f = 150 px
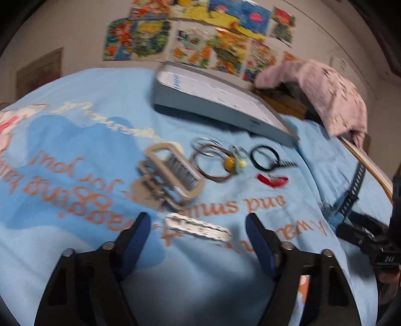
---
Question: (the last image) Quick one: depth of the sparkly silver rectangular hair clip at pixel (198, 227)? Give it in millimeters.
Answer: 114 mm

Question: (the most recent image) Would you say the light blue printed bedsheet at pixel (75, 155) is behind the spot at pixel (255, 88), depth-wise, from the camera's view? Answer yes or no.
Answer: No

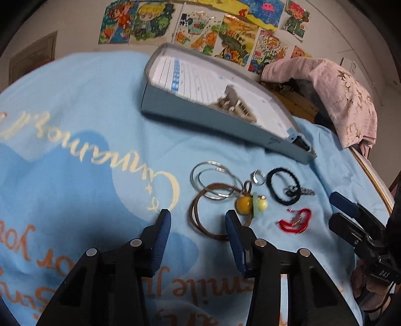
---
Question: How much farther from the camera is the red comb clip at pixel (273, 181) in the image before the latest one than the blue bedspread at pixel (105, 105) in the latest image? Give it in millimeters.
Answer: 60 mm

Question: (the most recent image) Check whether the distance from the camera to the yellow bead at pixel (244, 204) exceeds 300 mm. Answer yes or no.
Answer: No

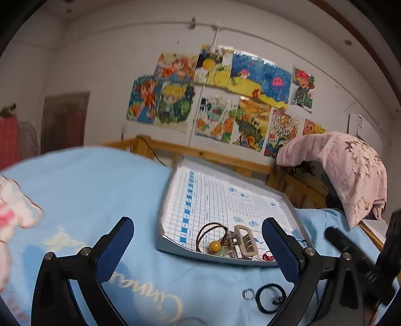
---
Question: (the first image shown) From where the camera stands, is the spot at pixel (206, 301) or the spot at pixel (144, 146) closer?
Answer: The spot at pixel (206, 301)

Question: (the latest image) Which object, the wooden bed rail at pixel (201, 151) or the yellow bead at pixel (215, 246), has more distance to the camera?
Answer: The wooden bed rail

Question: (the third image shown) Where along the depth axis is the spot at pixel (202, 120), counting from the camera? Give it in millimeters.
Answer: 1036 mm

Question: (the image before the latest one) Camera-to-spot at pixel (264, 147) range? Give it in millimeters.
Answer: 219 mm

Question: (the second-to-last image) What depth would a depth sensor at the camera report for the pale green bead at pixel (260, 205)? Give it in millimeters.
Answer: 132 mm

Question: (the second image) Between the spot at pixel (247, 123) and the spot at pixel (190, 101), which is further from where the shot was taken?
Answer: The spot at pixel (247, 123)

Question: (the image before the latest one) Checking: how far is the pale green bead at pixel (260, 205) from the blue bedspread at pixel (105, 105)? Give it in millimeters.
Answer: 185 mm

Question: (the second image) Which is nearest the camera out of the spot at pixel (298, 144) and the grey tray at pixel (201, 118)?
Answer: The grey tray at pixel (201, 118)

